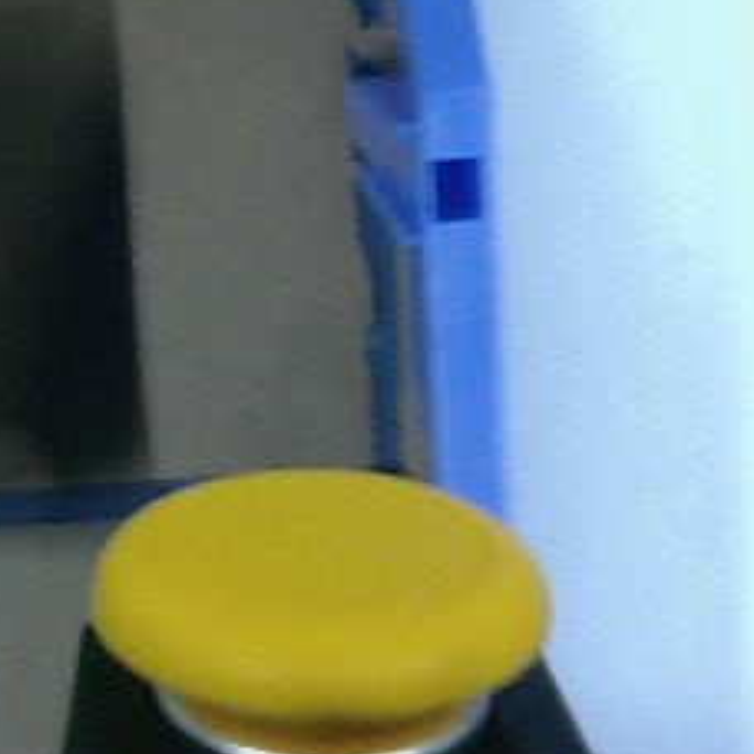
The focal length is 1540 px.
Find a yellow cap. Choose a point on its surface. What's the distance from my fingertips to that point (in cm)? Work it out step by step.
Where the fingertips would meet: pixel (304, 719), depth ≈ 16.0 cm
Yellow cap: pixel (322, 610), depth ≈ 13.7 cm
Ahead = object depth − fingertip depth = 13.7 − 16.0 = -2.3 cm
Right of the fingertips ≈ 0.0 cm
Down from the fingertips ≈ -1.8 cm
Straight-line distance = √(ahead² + right² + down²) = √((-2.3)² + 0.0² + (-1.8)²) = 2.9 cm
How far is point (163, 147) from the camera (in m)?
0.389
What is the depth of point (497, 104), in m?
0.353
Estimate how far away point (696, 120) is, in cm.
35.4
